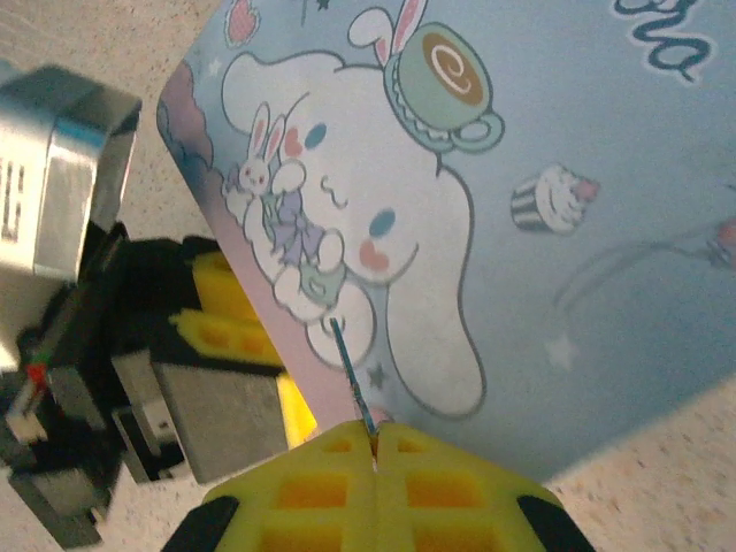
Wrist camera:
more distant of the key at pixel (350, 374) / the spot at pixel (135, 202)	the spot at pixel (135, 202)
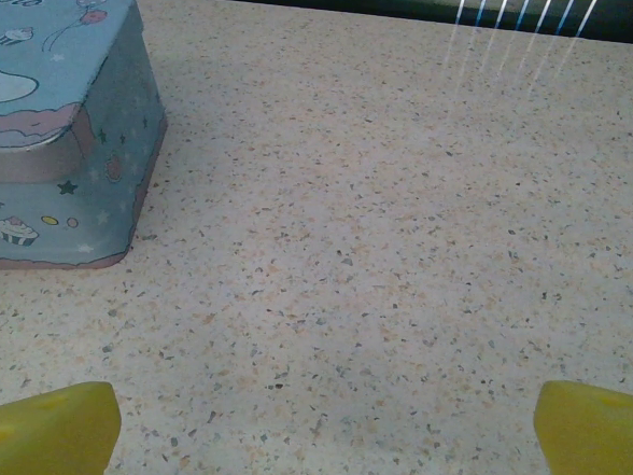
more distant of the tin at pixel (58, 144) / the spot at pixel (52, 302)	the spot at pixel (52, 302)
